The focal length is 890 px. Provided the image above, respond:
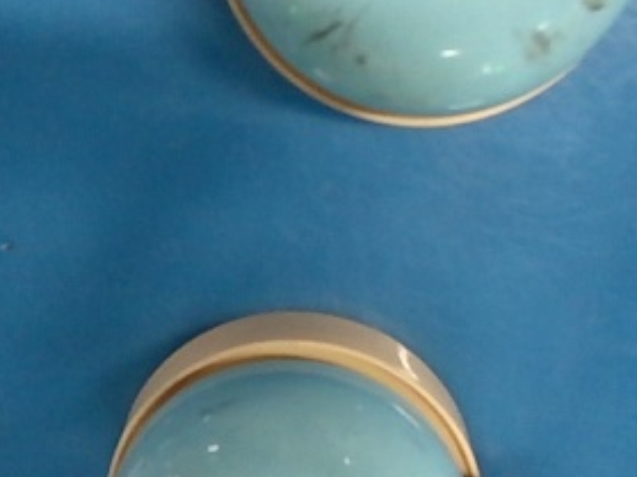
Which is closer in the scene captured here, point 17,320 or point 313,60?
point 313,60

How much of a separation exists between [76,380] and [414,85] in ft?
0.28

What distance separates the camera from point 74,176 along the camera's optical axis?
149 millimetres

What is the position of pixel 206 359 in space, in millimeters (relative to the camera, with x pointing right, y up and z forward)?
(-19, -20, 148)

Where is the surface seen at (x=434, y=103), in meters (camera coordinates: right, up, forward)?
(0.015, 0.018, 0.116)

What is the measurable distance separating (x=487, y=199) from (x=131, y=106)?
2.43 inches

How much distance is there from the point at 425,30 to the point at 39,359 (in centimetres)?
9.4

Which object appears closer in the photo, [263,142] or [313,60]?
[313,60]

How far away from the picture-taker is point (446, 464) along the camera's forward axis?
13.5 centimetres

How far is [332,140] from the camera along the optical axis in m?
0.15

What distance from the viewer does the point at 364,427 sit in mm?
130

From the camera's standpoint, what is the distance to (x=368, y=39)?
0.357ft

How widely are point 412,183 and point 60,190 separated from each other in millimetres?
60

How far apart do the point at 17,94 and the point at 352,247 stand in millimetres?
62

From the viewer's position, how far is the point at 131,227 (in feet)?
0.50

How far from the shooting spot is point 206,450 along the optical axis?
0.13 m

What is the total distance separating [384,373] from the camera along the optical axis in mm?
144

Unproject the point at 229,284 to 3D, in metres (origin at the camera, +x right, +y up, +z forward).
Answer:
(-0.016, -0.008, 0.154)

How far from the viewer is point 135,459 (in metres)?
0.14

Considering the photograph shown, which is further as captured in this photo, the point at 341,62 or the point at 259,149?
the point at 259,149

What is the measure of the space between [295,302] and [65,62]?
0.06 meters
